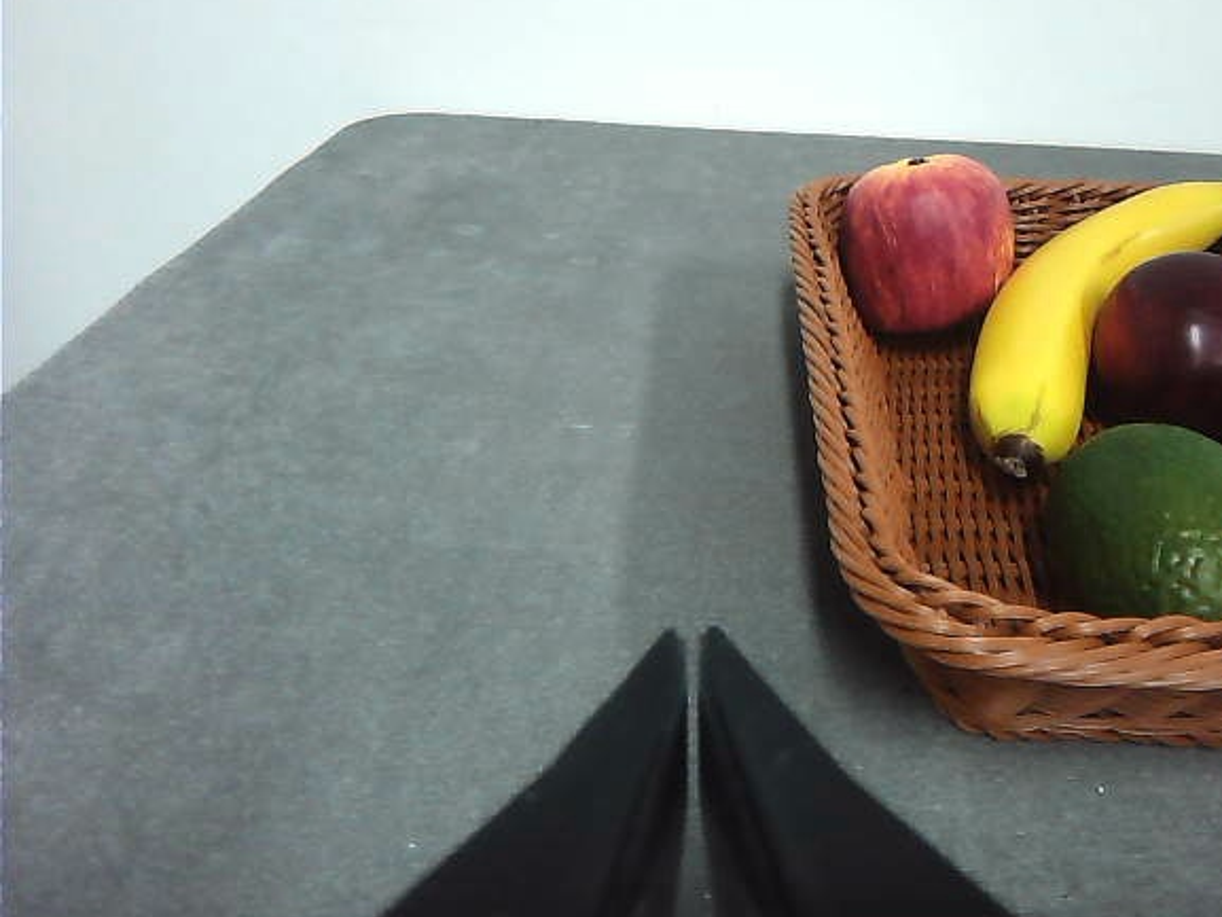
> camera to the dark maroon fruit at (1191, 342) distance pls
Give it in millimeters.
About 328mm from the camera.
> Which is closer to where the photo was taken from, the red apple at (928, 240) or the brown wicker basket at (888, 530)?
The nearer one is the brown wicker basket.
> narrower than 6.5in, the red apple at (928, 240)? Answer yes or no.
yes
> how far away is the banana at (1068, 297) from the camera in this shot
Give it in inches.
Approximately 14.4in.
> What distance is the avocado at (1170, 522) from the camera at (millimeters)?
Around 243mm.
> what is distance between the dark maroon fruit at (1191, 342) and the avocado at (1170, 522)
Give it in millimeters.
It's about 111mm.
